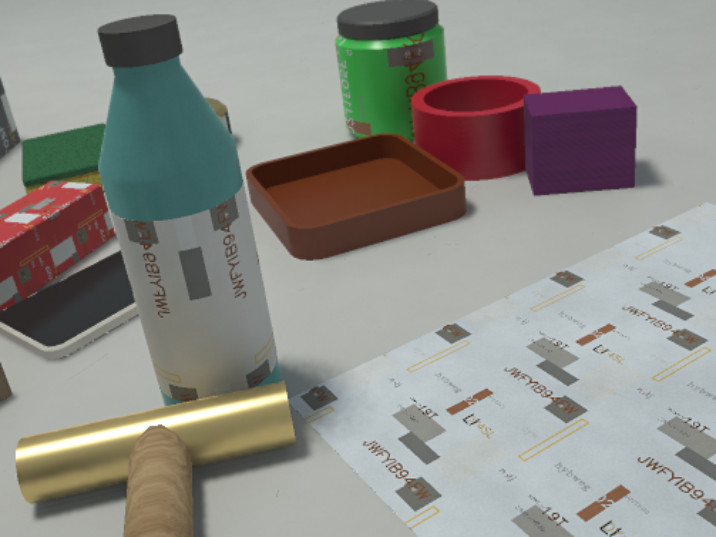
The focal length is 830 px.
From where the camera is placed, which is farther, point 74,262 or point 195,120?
point 74,262

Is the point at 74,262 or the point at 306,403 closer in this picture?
the point at 306,403

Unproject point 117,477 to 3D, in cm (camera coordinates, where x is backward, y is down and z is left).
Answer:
(-34.0, 8.5, 9.8)

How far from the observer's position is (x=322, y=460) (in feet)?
1.14

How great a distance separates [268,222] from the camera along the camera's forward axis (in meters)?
0.55

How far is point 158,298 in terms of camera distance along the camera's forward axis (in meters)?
0.34

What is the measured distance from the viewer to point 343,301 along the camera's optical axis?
0.46 m

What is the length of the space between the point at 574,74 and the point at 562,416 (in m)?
0.50

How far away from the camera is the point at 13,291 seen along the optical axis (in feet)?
1.62

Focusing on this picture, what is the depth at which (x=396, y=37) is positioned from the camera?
0.62 metres

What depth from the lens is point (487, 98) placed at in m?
0.64

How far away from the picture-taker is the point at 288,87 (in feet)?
2.77

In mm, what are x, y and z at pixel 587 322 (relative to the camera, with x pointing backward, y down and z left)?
(-412, 27, -114)

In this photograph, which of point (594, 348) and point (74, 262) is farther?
point (74, 262)

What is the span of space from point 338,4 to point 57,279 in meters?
0.80

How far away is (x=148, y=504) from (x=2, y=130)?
1.834ft

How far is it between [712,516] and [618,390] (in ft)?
0.25
